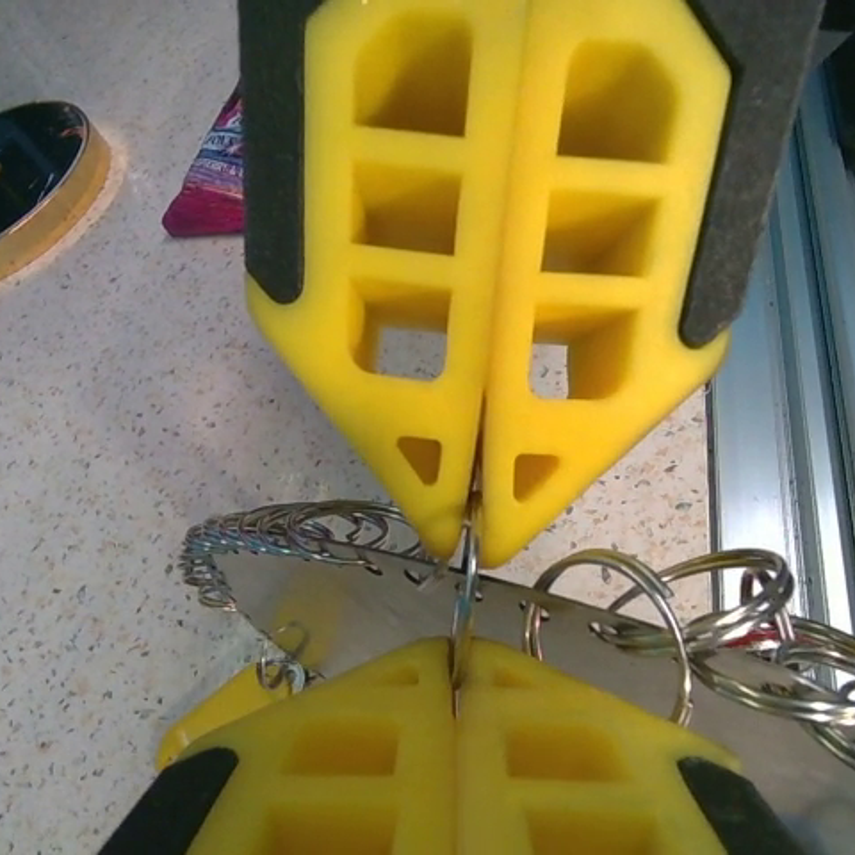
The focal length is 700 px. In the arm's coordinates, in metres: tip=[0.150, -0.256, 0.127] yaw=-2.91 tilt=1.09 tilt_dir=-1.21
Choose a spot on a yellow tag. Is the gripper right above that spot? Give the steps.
Yellow tag: pixel (225, 702)
Spot straight below the gripper: (562, 791)
Gap right in the image ≈ -0.102 m
Gap up in the image ≈ 0.025 m
Image right, in the arm's axes = (cos(yaw), sin(yaw)) = (cos(-2.91), sin(-2.91)) = (-0.973, -0.230)
Image up, in the arm's axes = (-sin(yaw), cos(yaw)) = (0.230, -0.973)
Move = gap right · image right + gap up · image up = -0.102 · (-0.973, -0.230) + 0.025 · (0.230, -0.973) = (0.105, -0.001) m
Target = tip + move = (0.150, -0.256) + (0.105, -0.001) = (0.255, -0.257) m
Distance to move = √(0.105² + (-0.001)²) = 0.105 m
Lined up (within 0.02 m)? 0.105 ≥ 0.02, so no
